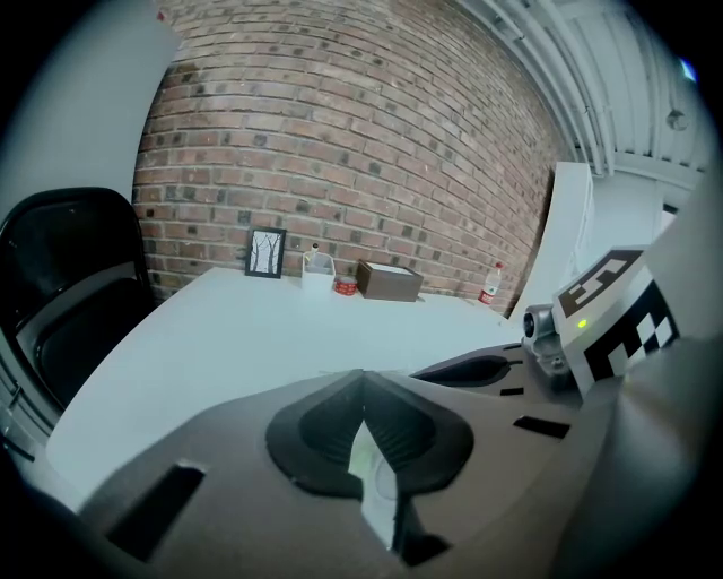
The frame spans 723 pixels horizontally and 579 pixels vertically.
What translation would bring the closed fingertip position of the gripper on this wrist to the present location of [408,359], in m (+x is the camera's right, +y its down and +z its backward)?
(0.083, 0.086, -0.201)

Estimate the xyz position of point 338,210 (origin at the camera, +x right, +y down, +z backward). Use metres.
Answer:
(-0.073, -0.243, -0.512)

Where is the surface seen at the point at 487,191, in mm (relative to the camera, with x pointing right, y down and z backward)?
(599, -456, -640)

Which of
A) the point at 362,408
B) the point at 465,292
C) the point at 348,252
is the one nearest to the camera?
the point at 362,408

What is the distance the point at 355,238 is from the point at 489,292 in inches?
24.87

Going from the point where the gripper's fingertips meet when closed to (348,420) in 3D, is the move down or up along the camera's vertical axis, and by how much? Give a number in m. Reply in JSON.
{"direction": "down", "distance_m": 0.020}

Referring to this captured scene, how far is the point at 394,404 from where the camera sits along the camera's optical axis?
0.07 m

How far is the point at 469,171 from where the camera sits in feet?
1.88

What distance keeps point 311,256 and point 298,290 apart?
0.10 meters

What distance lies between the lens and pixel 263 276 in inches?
18.84

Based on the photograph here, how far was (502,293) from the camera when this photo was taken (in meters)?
1.00

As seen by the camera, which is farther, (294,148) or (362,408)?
(294,148)

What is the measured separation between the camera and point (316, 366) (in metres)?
0.25

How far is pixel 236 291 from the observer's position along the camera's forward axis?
0.37m

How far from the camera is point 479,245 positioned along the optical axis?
2.466 feet

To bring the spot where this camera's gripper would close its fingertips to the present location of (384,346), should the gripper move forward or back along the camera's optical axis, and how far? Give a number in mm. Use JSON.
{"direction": "forward", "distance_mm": 223}

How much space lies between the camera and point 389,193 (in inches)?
21.03

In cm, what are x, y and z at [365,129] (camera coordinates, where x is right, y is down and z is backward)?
(1.3, -49.8, -42.3)

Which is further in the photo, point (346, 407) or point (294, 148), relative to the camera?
point (294, 148)

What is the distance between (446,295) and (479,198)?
0.49 m

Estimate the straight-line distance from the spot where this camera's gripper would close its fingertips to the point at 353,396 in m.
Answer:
0.03

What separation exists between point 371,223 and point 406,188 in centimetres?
18.1

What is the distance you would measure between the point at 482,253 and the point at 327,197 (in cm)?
80.9

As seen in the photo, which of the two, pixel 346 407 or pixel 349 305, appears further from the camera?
pixel 349 305

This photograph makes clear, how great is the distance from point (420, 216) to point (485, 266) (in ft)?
1.76

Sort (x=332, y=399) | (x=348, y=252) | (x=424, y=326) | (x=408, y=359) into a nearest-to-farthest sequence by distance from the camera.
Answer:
(x=332, y=399), (x=408, y=359), (x=424, y=326), (x=348, y=252)

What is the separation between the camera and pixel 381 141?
1.484 feet
